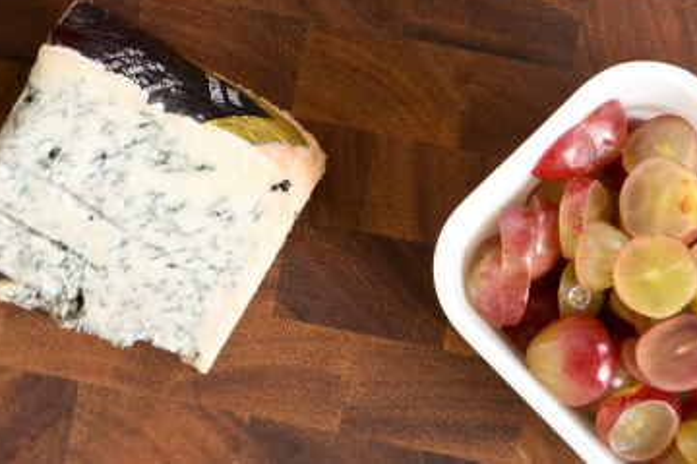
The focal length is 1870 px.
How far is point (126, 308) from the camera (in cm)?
45.0
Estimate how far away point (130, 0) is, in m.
0.461
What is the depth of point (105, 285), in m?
0.449
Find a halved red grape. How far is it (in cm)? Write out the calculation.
Pixel: (515, 261)
Edges: (512, 323), (517, 209)
Size in the image = sqrt((517 - 512)^2 + (323 - 209)^2) = 114 px
Actual size: about 2.6 cm
Depth = focal length * actual size / size in the image = 1870 * 2.6 / 114 = 42.6 cm
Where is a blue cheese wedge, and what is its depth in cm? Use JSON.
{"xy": [132, 192], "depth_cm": 44.5}
